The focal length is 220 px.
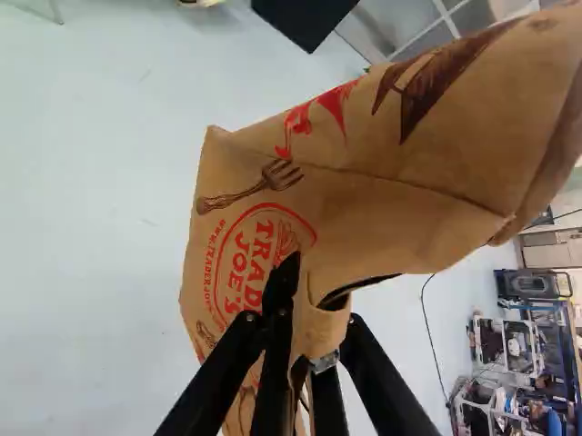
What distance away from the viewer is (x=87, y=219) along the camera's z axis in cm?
65.4

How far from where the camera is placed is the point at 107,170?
704 millimetres

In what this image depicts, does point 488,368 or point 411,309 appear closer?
point 411,309

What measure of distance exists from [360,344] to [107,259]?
843 millimetres

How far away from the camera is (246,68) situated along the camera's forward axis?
3.693ft

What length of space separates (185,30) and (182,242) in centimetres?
94.8

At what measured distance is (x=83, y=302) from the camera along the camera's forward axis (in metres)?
0.617

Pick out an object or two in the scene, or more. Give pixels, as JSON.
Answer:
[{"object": "brown paper grocery bag", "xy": [364, 192]}]

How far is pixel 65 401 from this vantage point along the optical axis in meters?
0.553

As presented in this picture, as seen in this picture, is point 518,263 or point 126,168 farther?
point 518,263

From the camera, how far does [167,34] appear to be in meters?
0.897

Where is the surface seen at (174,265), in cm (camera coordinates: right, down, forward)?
(-45.1, 14.2, 77.8)

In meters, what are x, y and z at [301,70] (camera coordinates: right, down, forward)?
(0.013, -1.013, 1.403)

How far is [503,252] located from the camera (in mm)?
4781

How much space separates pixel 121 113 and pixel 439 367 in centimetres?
281.8

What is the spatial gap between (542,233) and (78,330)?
30.618ft

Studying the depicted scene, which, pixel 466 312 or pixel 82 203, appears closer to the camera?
pixel 82 203

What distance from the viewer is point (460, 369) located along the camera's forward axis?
2275mm
